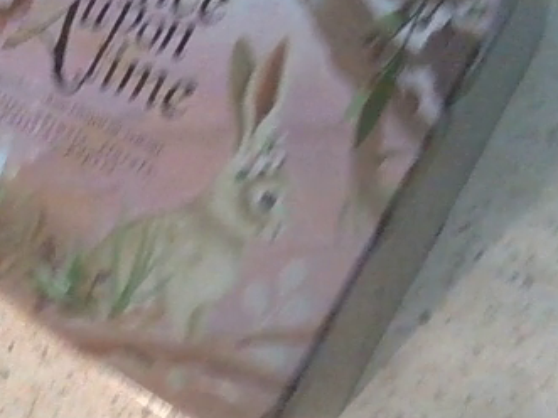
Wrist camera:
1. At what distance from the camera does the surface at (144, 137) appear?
Approximately 181 mm.
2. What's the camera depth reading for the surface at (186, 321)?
Estimated at 161 mm.
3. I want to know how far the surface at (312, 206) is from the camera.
It's roughly 160 mm from the lens.
